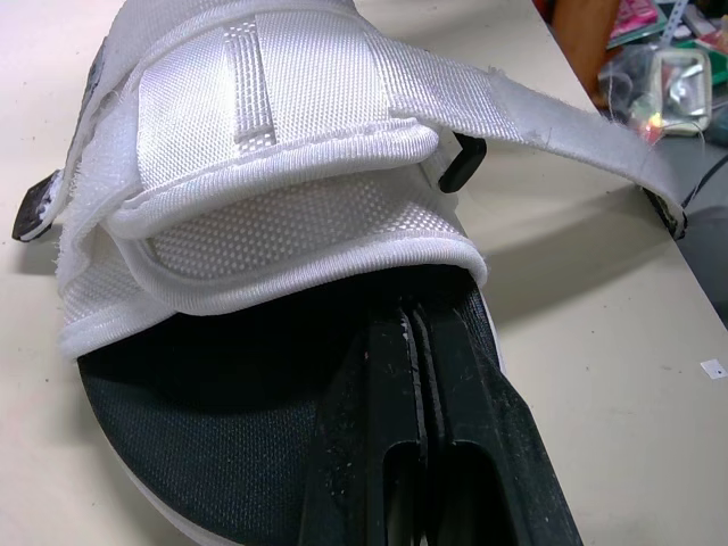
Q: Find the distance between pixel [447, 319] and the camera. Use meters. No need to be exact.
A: From the viewpoint of this photo, pixel [447, 319] is 0.07 meters away.
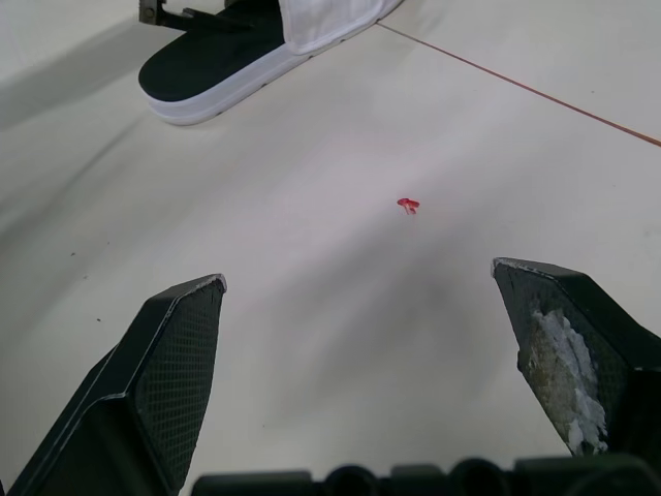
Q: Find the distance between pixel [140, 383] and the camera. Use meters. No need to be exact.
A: From the viewpoint of this photo, pixel [140, 383] is 0.06 meters away.
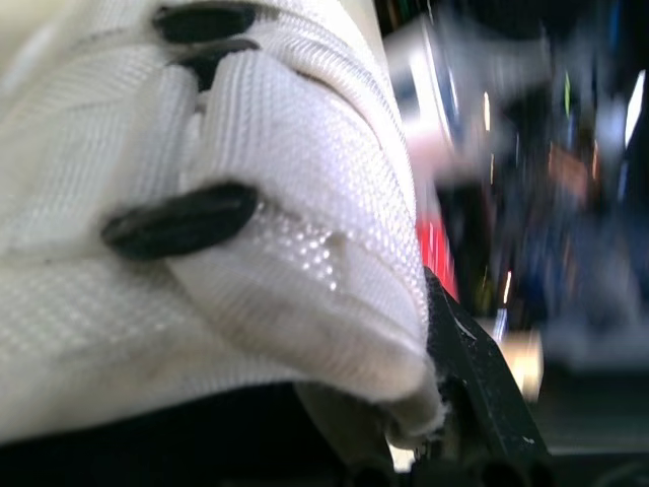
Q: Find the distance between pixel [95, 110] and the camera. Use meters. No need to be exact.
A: From the viewpoint of this photo, pixel [95, 110] is 0.06 meters away.
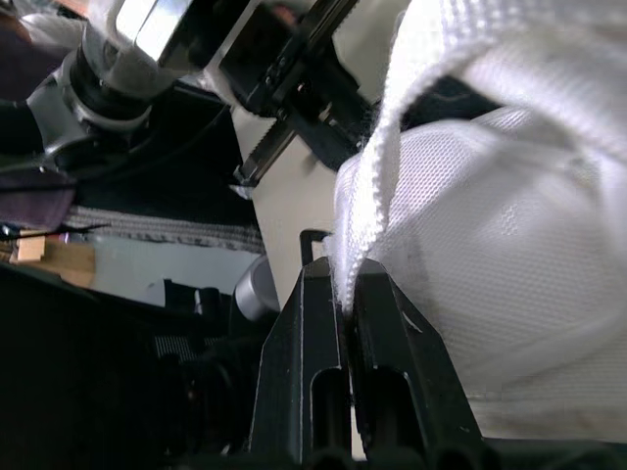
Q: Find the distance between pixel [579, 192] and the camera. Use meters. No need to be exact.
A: From the viewpoint of this photo, pixel [579, 192] is 0.09 meters away.
